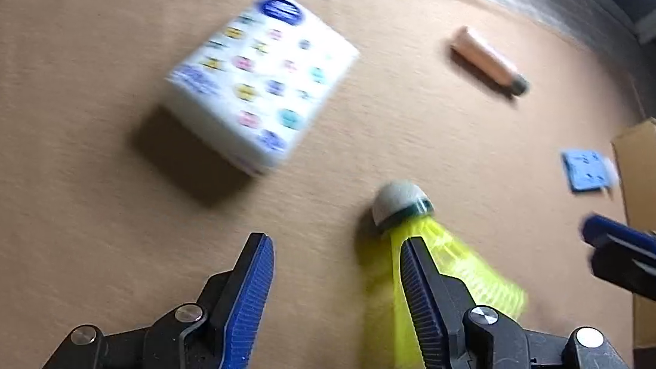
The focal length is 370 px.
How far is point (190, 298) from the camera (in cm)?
12.8
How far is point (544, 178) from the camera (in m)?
0.254
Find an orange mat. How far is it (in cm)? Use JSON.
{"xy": [37, 98], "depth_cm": 12.4}
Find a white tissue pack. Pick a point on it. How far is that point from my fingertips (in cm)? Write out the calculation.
Where the fingertips would meet: at (333, 236), depth ~ 13.1 cm
White tissue pack: at (261, 80), depth ~ 14.1 cm
Forward = object depth - fingertip depth = 14.1 - 13.1 = 1.0 cm
Right of the fingertips ~ -2.8 cm
Down from the fingertips ~ -5.8 cm
Distance = sqrt(forward**2 + right**2 + down**2) = sqrt(1.0**2 + (-2.8)**2 + (-5.8)**2) = 6.5 cm
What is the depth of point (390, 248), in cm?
17.3
